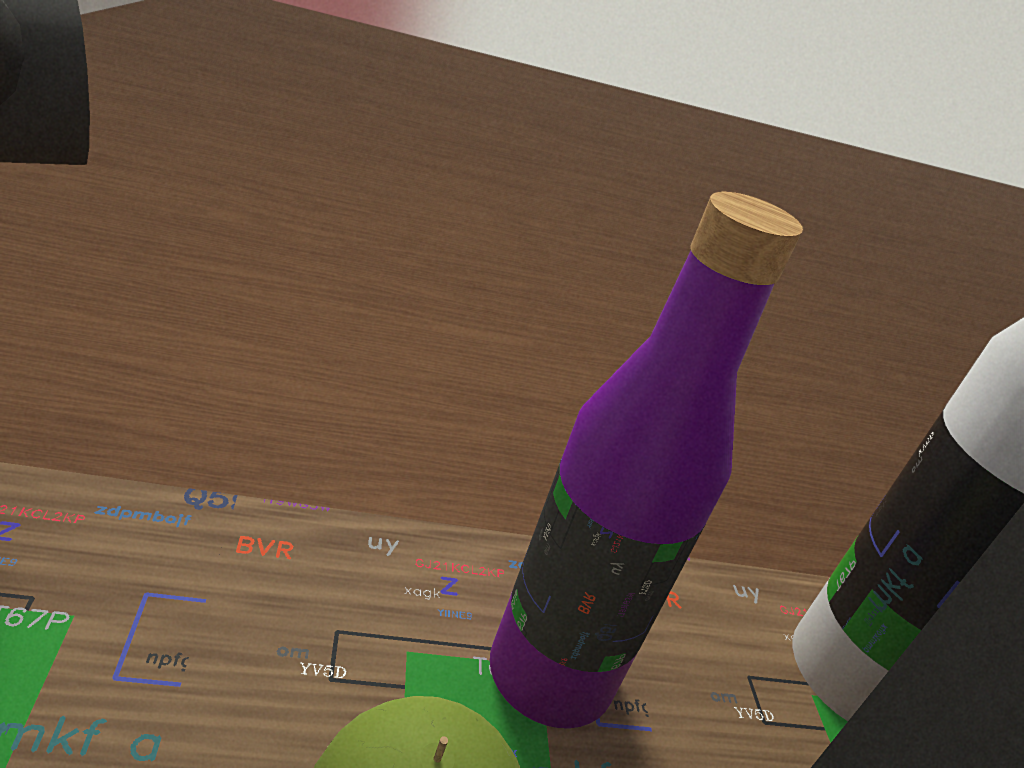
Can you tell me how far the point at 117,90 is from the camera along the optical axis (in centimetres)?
267.5

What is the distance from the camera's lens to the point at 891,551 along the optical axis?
1.223ft

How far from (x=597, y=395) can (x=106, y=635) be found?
0.737ft

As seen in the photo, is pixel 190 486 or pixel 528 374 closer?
pixel 190 486

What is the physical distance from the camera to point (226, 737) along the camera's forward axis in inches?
12.69

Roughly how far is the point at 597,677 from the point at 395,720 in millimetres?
103

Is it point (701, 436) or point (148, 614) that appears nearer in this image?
point (701, 436)

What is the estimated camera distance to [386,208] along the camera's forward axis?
2.46 meters

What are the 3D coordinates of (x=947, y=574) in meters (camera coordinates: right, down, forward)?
(0.183, 0.080, 0.352)

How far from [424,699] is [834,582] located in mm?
226

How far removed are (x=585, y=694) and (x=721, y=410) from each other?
143 mm

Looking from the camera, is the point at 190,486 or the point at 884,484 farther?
the point at 884,484

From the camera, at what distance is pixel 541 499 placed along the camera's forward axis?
158.2 centimetres

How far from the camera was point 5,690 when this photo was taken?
31.6 centimetres

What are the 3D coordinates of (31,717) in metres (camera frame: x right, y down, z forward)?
(-0.178, 0.123, 0.310)

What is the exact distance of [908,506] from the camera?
0.37 metres

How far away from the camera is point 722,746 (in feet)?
1.23

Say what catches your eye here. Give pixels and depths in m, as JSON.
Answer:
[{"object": "bottle", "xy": [639, 477], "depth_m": 0.286}]
